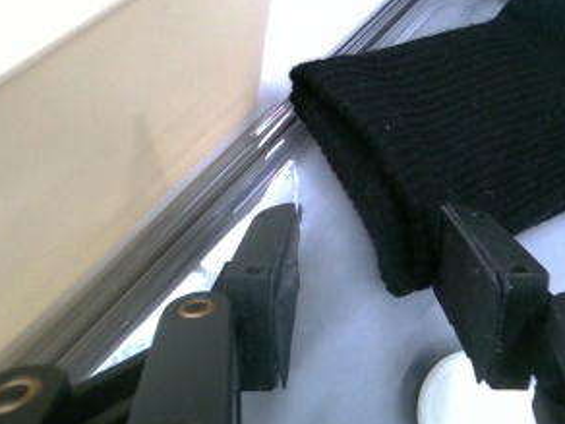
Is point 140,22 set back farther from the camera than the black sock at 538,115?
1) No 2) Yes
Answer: 1)
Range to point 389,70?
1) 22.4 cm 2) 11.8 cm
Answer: 2)
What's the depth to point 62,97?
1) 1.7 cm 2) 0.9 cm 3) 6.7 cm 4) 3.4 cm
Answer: 3)
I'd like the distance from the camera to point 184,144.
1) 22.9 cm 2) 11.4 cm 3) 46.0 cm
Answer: 2)
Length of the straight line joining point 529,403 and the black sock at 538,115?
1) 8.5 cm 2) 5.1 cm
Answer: 1)
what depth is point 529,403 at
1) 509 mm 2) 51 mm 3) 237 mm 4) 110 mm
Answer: 4)
